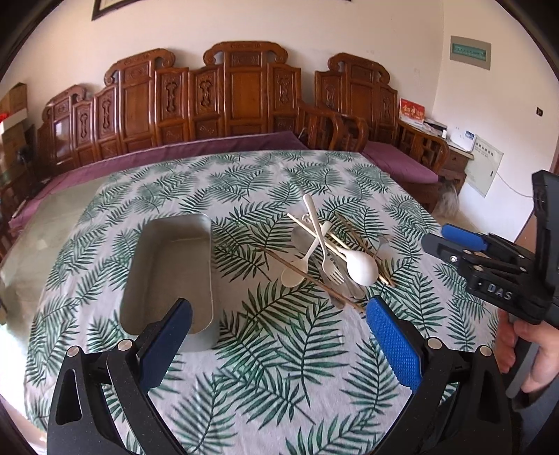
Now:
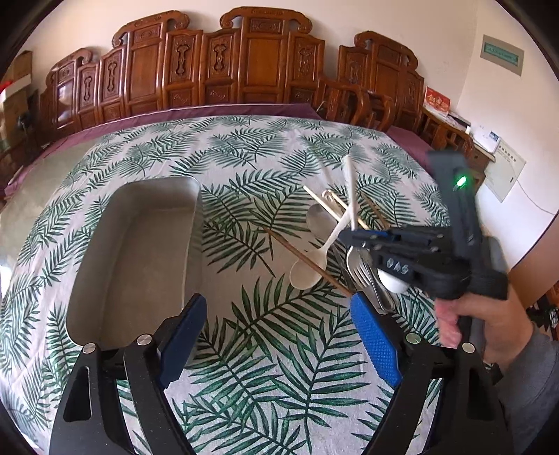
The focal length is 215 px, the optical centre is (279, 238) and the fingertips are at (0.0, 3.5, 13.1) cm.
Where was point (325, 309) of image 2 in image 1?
[309, 300]
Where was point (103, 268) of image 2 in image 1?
[141, 286]
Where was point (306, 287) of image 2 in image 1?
[294, 286]
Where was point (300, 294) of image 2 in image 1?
[290, 291]
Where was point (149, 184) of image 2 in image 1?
[169, 221]
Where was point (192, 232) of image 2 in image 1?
[210, 256]
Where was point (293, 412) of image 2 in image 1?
[292, 373]
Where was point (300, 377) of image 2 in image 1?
[295, 347]
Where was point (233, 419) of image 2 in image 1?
[249, 382]
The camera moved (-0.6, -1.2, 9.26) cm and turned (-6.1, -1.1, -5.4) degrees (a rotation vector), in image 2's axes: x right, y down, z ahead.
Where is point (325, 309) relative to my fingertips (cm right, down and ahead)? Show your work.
Match in image 1: (309, 300)
Lens distortion: small
With the camera's turn undone = (309, 300) rotated by (6.1, 1.1, 5.4) degrees = (308, 279)
Disparity in y = 279 − 309 = -30 px
Pixels from centre = 279 − 238 = 41 px
Depth = (focal length × move down − pixels from centre × move ahead) ÷ disparity = (215 × (-1.2) − 41 × 9.26) ÷ (-30) = (-258 − 379.66) ÷ (-30) = -637.66 ÷ (-30) = 21.3 cm
Right of the camera ≈ 4.8 cm
Down from the camera ≈ 7.4 cm
From the fingertips = (right, down, depth) − fingertips = (4.8, 7.4, 21.3) − (0.0, 3.5, 13.1) = (4.8, 3.9, 8.2) cm
Between the fingers? no
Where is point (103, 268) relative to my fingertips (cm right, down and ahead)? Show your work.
Match in image 1: (141, 286)
Lens distortion: too large to triangulate
Depth by eye ≈ 17.8 cm
Right of the camera ≈ -19.5 cm
Down from the camera ≈ 3.4 cm
From the fingertips = (right, down, depth) − fingertips = (-19.5, 3.4, 17.8) − (0.0, 3.5, 13.1) = (-19.5, -0.1, 4.7) cm
Between the fingers? no
